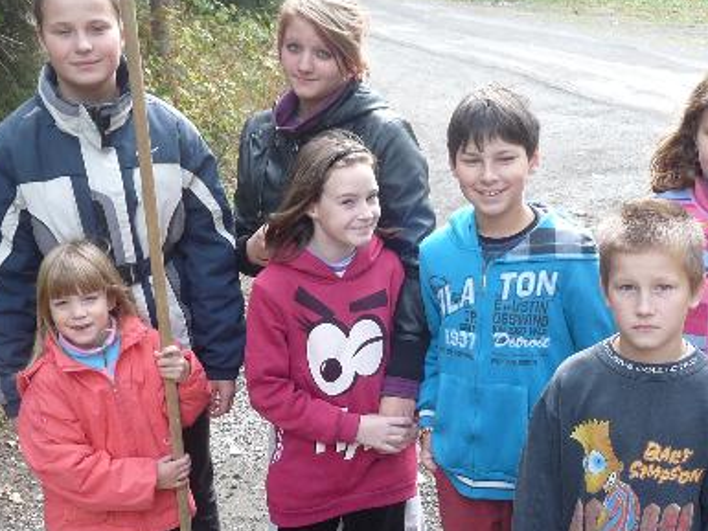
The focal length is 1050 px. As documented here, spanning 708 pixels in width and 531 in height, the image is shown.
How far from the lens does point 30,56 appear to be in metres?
8.09

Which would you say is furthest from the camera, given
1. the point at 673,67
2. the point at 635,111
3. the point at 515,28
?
the point at 515,28

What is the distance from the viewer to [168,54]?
429 inches

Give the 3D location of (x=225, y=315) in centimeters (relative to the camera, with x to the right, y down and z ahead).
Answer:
(-43, 17, 358)

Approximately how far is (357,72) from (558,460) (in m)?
1.41

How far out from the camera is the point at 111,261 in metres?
3.38

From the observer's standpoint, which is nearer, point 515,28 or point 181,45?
point 181,45

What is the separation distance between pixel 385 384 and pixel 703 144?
46.4 inches

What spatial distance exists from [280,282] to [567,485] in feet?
3.48

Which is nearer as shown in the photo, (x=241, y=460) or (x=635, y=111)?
(x=241, y=460)

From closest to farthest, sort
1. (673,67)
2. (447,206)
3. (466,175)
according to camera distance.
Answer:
(466,175), (447,206), (673,67)

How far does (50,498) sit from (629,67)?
1530cm

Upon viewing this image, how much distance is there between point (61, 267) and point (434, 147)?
8754 millimetres

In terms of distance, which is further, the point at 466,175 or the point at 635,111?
the point at 635,111

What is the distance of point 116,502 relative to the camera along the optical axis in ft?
10.6

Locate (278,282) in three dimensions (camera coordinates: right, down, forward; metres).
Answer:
(-0.23, 0.05, 3.19)

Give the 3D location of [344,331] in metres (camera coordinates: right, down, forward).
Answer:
(-0.03, 0.20, 3.21)

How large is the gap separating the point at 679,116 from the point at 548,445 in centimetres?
115

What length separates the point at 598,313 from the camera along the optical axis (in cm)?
297

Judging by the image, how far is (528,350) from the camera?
3.00 meters

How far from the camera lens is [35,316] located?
344 cm

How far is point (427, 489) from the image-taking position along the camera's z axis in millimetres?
5176

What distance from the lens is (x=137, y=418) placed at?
132 inches
